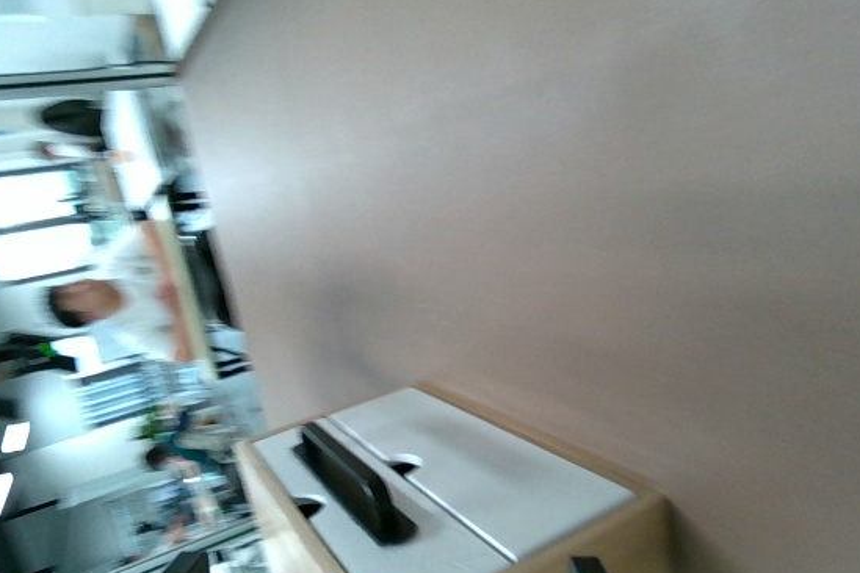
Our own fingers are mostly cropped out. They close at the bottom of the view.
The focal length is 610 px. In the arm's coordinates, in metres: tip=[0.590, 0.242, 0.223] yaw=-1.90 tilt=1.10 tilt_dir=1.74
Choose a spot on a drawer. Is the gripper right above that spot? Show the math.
Drawer: at (384, 572)
Spot straight below the gripper: (853, 342)
Offset right in the image ≈ -0.116 m
Offset up in the image ≈ -0.161 m
Image right, in the arm's axes = (cos(yaw), sin(yaw)) = (cos(-1.90), sin(-1.90)) = (-0.323, -0.946)
Image up, in the arm's axes = (-sin(yaw), cos(yaw)) = (0.946, -0.323)
Move = offset right × image right + offset up × image up = -0.116 × (-0.323, -0.946) + (-0.161) × (0.946, -0.323) = (-0.115, 0.162) m
New position = tip + move = (0.590, 0.242) + (-0.115, 0.162) = (0.475, 0.404) m
Length of the move = √((-0.115)² + 0.162²) = 0.199 m
Lined up (within 0.02 m)? 0.199 ≥ 0.02, so no
